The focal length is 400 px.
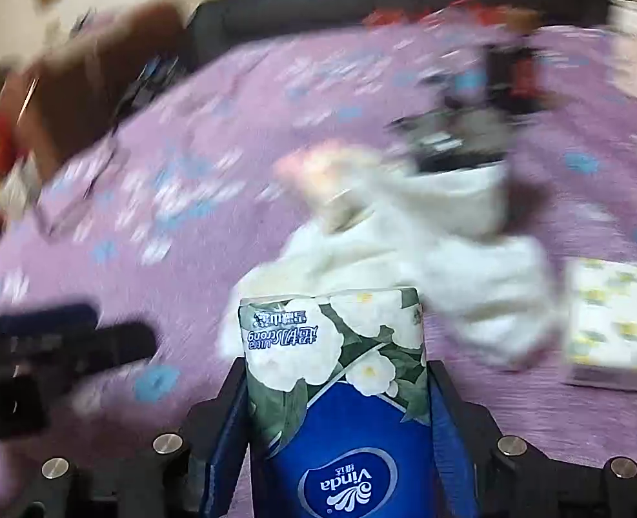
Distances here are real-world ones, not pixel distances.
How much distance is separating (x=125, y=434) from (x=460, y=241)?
0.175m

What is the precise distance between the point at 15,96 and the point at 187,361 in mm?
1367

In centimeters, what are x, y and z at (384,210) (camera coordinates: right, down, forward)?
(3.0, -2.3, 18.1)

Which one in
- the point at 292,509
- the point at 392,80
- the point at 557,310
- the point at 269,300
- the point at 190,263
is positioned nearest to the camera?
the point at 292,509

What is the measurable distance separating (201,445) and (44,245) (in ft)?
1.062

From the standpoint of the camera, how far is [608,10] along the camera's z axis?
95.2 centimetres

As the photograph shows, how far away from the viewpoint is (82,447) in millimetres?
152

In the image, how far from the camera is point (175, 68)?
148.7 cm

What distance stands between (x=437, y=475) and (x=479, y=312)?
0.070 metres

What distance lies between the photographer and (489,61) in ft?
0.934

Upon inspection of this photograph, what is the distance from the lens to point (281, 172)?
0.254 meters

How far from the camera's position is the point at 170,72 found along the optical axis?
1452mm

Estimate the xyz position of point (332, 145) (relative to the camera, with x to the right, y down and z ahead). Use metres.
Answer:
(0.009, -0.077, 0.261)

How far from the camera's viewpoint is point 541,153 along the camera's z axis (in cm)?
24.6

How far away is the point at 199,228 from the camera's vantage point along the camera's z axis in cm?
26.4

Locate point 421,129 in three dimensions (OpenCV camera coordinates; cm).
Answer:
(5.4, -6.9, 19.8)

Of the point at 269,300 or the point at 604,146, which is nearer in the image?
the point at 269,300

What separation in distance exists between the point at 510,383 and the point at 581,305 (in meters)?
0.043

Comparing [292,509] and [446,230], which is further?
[446,230]

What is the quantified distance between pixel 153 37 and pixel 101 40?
0.297 metres

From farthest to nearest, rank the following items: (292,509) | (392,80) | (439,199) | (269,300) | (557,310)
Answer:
(392,80) → (439,199) → (557,310) → (269,300) → (292,509)

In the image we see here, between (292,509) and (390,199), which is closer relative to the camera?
(292,509)

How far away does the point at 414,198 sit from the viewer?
0.163m
